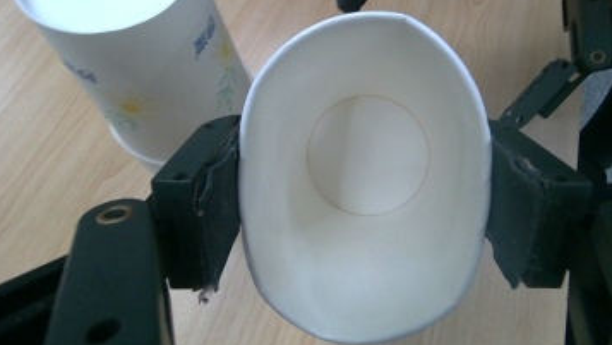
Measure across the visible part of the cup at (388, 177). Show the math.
Physical span ≈ 6.1 cm
Endpoints: (240, 177), (489, 177)
Span in pixels = 489 - 240 = 249 px
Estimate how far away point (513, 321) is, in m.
0.245
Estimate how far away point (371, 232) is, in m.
0.109
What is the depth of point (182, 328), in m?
0.232
